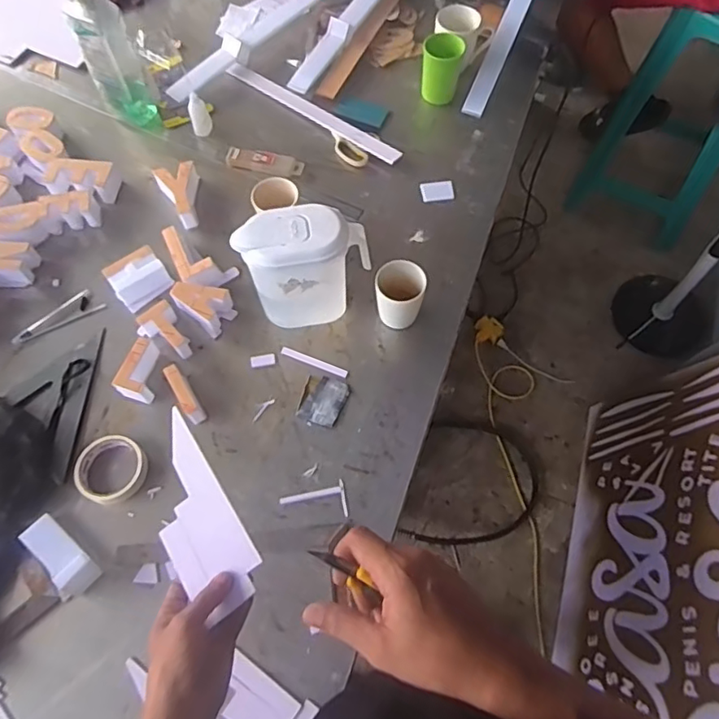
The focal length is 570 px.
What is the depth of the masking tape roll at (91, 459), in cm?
78.8
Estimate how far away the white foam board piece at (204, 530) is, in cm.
58.6
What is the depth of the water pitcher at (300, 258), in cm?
81.9
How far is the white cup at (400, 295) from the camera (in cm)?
85.4
